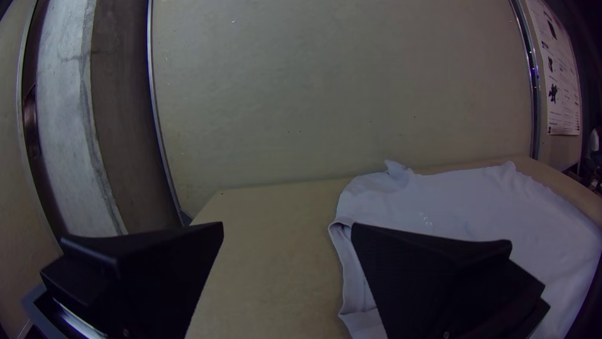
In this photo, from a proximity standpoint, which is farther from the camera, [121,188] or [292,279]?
[121,188]

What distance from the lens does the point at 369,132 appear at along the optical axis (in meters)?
0.548

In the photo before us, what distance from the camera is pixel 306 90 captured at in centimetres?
52.7

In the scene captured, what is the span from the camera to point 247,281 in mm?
243

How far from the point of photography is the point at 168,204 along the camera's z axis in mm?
651

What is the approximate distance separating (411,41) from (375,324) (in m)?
0.652

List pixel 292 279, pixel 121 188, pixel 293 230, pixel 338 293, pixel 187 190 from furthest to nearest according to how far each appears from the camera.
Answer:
pixel 187 190, pixel 121 188, pixel 293 230, pixel 292 279, pixel 338 293

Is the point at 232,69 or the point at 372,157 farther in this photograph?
the point at 372,157

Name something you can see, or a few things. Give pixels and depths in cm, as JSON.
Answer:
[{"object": "shirt", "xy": [464, 207], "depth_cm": 30.8}]

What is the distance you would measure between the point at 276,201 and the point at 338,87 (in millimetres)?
326

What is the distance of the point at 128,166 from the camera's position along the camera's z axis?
487 millimetres

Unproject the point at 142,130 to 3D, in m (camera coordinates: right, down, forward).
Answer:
(-0.441, -0.128, 0.546)

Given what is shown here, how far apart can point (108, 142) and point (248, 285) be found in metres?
0.497

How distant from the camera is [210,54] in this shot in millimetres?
506

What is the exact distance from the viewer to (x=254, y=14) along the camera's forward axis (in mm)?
465

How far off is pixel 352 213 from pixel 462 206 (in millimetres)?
229

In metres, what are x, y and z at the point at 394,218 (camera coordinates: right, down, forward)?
(0.178, 0.076, 0.324)

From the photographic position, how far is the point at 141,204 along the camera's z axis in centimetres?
52.1
